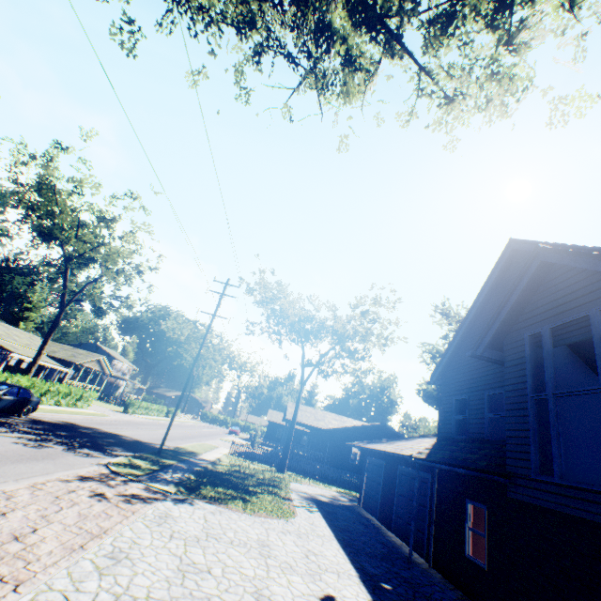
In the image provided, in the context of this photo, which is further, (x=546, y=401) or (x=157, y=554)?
(x=546, y=401)

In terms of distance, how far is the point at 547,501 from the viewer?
6250 millimetres

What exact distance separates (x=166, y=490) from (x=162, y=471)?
9.47ft

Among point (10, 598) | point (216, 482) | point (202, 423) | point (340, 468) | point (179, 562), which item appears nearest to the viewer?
point (10, 598)

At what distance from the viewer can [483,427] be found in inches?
409

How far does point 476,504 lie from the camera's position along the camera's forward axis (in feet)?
31.9

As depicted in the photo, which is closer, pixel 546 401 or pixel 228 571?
pixel 228 571

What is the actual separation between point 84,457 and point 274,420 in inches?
1936

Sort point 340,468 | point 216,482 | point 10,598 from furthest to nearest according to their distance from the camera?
point 340,468 > point 216,482 > point 10,598

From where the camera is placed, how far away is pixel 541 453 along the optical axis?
7555 mm

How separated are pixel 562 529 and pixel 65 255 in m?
39.5

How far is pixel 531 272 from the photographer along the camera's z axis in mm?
7758

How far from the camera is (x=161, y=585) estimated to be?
18.0ft

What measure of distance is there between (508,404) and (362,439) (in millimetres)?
27830

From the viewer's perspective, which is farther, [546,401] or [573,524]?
[546,401]

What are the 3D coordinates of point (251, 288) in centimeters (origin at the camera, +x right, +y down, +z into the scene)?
(-485, -115, 2955)

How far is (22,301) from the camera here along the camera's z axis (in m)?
62.7

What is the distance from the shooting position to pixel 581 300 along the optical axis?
22.1ft

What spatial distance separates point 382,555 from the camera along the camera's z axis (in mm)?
10820

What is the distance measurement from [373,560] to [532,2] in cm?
1662

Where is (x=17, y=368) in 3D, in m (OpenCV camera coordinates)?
(-37.04, 8.91, 39.31)

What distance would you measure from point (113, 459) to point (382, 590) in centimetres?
1171

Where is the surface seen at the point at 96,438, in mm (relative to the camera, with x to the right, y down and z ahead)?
(-12001, 8083, 17656)
